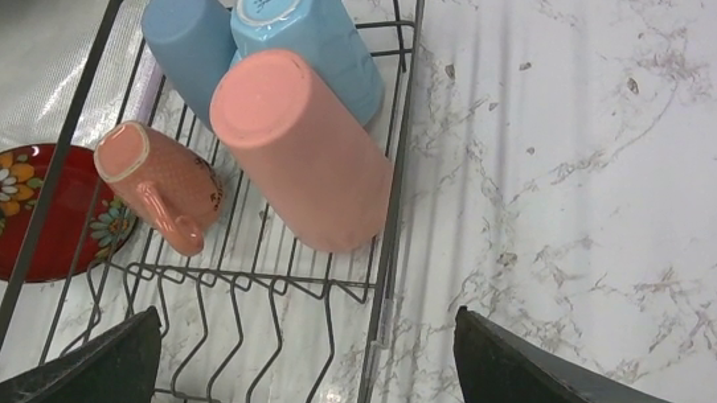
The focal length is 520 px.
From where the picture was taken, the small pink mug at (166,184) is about 35.9cm away.
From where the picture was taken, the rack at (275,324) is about 39.5cm away.
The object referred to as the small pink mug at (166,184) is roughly 9.8cm long.
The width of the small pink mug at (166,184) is 5.9cm.
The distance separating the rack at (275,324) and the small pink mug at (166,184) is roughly 13.1cm.
